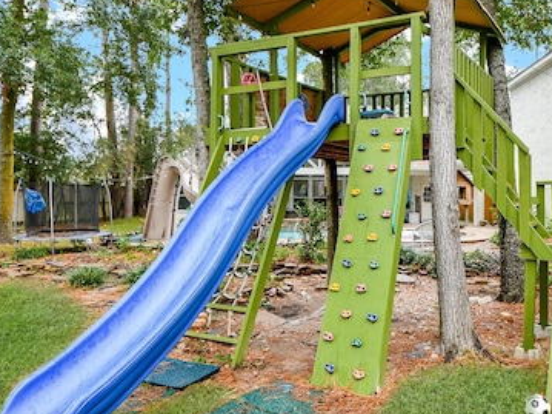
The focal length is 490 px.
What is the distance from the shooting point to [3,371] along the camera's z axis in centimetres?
472

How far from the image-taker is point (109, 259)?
36.9 feet

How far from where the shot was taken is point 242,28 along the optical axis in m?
10.5

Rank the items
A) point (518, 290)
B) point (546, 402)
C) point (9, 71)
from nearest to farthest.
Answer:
1. point (546, 402)
2. point (518, 290)
3. point (9, 71)

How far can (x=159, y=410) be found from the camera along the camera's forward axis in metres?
3.84

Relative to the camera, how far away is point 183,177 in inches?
538

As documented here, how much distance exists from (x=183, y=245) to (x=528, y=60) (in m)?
13.7

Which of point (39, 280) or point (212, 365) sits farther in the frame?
point (39, 280)

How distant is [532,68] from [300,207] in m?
8.19

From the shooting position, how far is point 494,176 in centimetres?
488

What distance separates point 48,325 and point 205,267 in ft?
11.5

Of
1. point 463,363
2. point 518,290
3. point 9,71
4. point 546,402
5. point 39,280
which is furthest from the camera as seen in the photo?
point 9,71

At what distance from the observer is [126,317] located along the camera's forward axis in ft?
10.9

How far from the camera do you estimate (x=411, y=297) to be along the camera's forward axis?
7.33 metres

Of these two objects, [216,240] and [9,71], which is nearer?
[216,240]

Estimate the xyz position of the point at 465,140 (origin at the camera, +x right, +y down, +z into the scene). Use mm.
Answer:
(1942, -678, 4781)

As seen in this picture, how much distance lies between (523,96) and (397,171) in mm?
12578

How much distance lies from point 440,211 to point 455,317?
973 mm

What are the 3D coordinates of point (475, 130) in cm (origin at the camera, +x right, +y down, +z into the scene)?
(201, -77, 466)

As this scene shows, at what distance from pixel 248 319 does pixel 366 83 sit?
2672 centimetres

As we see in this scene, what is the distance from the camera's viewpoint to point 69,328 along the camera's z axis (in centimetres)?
595

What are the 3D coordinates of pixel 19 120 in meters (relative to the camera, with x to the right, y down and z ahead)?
(-9.15, -3.19, 19.63)

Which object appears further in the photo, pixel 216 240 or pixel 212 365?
pixel 212 365
